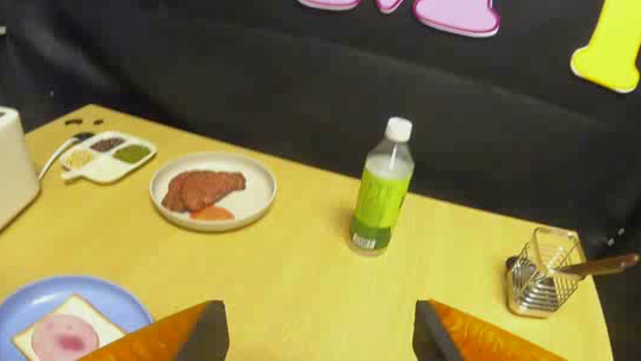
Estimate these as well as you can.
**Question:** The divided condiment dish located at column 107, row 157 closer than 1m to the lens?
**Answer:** Yes

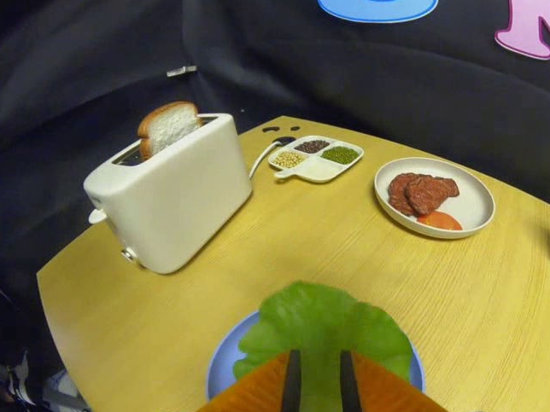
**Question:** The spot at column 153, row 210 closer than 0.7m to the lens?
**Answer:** Yes

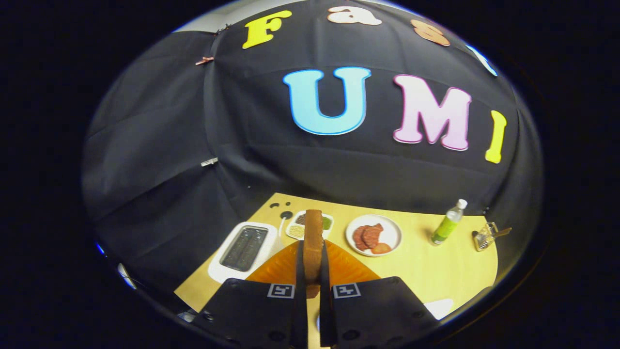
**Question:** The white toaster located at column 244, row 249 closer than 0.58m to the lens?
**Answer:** Yes

